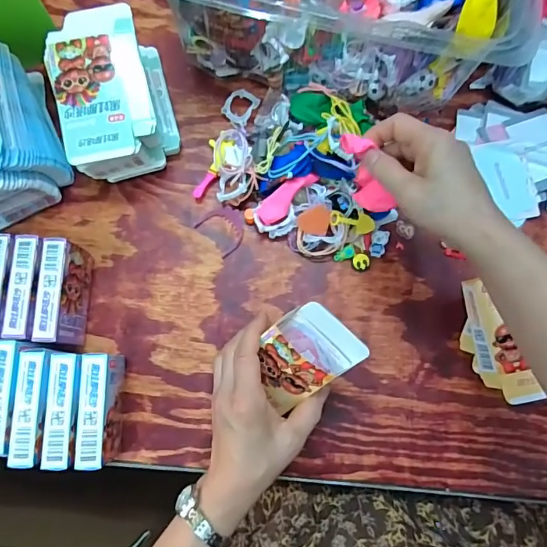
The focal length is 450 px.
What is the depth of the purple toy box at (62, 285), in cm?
42.5
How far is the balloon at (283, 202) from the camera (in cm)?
45.5
